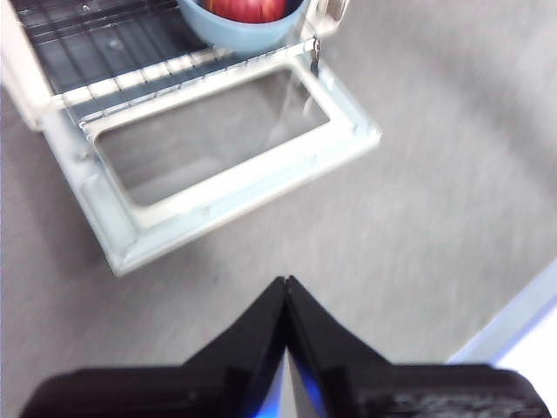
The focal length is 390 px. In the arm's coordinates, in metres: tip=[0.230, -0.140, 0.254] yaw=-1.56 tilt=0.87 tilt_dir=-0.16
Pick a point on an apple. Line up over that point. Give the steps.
Apple: pixel (252, 13)
Going straight down, the gripper lands at: (229, 382)
Error right in the image ≈ -0.003 m
Error up in the image ≈ 0.336 m
Image right, in the arm's axes = (cos(yaw), sin(yaw)) = (cos(-1.56), sin(-1.56)) = (0.011, -1.000)
Image up, in the arm's axes = (-sin(yaw), cos(yaw)) = (1.000, 0.011)
Move = error right × image right + error up × image up = -0.003 × (0.011, -1.000) + 0.336 × (1.000, 0.011) = (0.336, 0.007) m
Goal = tip + move = (0.230, -0.140) + (0.336, 0.007) = (0.566, -0.133) m
Distance to move = √(0.336² + 0.007²) = 0.336 m
Already lined up (within 0.02 m)? 0.336 ≥ 0.02, so no
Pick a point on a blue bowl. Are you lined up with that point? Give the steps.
Blue bowl: pixel (244, 38)
Going straight down, the gripper lands at: (229, 382)
Error right in the image ≈ -0.010 m (measured parallel to the ground, though from here the point appears right of the landing spot)
Error up in the image ≈ 0.306 m
Image right, in the arm's axes = (cos(yaw), sin(yaw)) = (cos(-1.56), sin(-1.56)) = (0.011, -1.000)
Image up, in the arm's axes = (-sin(yaw), cos(yaw)) = (1.000, 0.011)
Move = error right × image right + error up × image up = -0.010 × (0.011, -1.000) + 0.306 × (1.000, 0.011) = (0.306, 0.013) m
Goal = tip + move = (0.230, -0.140) + (0.306, 0.013) = (0.536, -0.127) m
Distance to move = √(0.306² + 0.013²) = 0.306 m
Lined up (within 0.02 m)? 0.306 ≥ 0.02, so no
